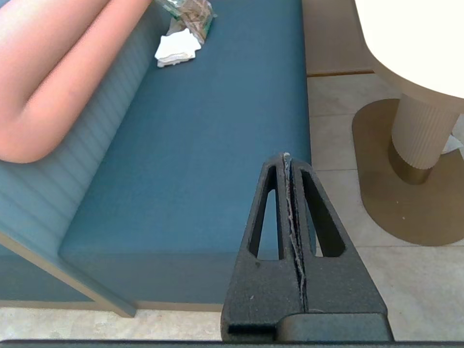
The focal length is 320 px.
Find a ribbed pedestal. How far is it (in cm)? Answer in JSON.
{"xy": [422, 139], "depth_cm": 99.7}
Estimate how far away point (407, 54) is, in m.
0.412
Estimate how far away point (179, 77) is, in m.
0.937
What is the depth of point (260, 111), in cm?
78.5
